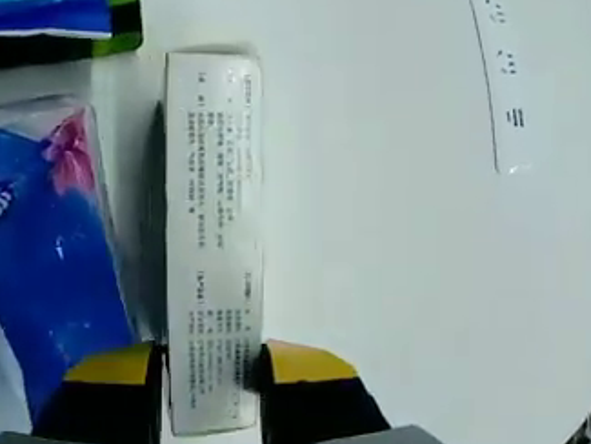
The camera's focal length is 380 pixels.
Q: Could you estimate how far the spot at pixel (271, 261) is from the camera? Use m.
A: 0.178 m.
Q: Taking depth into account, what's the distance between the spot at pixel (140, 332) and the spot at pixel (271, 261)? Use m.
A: 0.068 m.
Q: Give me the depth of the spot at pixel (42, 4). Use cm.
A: 9.3 cm.
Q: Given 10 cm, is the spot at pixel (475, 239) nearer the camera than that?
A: Nope.
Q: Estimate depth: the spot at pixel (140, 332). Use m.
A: 0.156 m.
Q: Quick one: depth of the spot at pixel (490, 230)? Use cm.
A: 24.7 cm.
